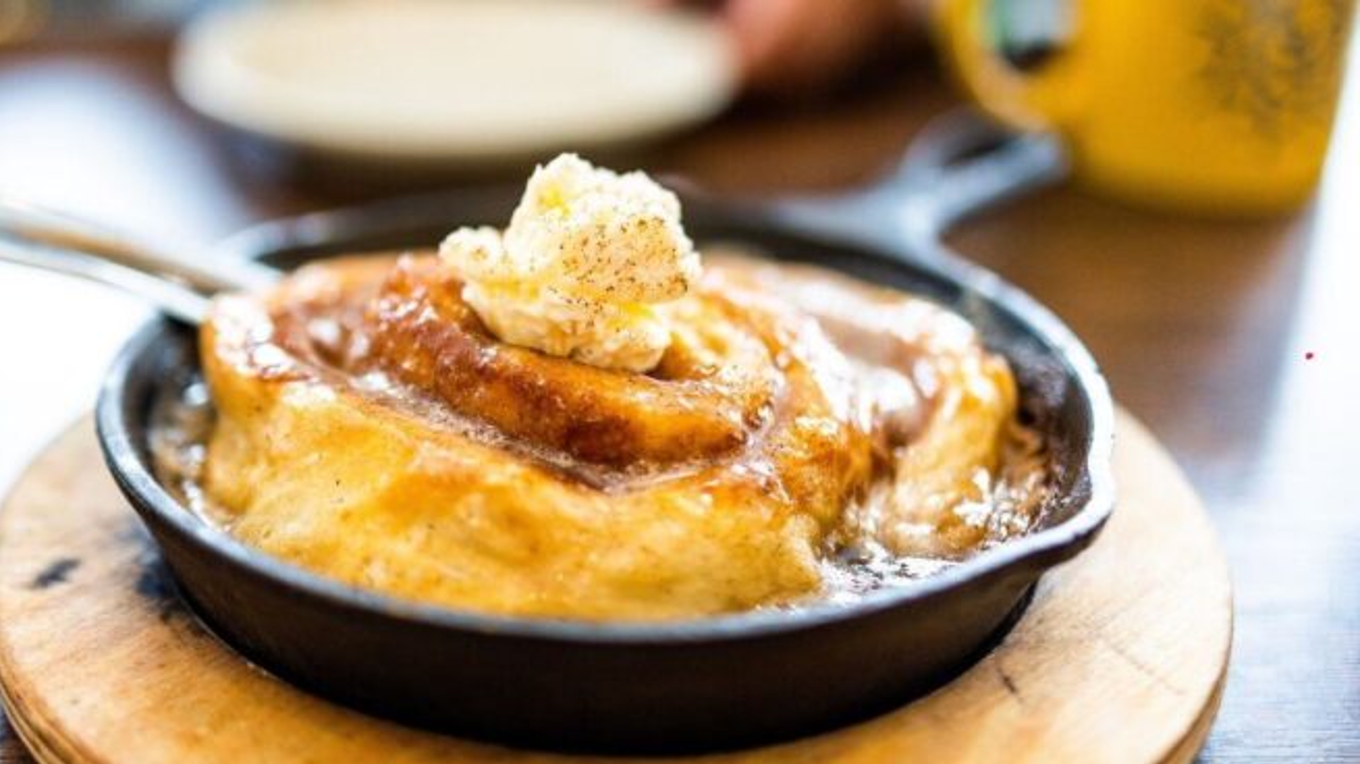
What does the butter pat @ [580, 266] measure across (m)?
0.042 meters

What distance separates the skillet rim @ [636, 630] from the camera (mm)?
326 millimeters

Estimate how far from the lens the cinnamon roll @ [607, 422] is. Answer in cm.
37.2 centimeters

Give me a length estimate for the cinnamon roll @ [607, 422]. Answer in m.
0.136 meters

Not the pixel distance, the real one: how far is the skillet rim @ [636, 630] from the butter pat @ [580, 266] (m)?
0.073 meters

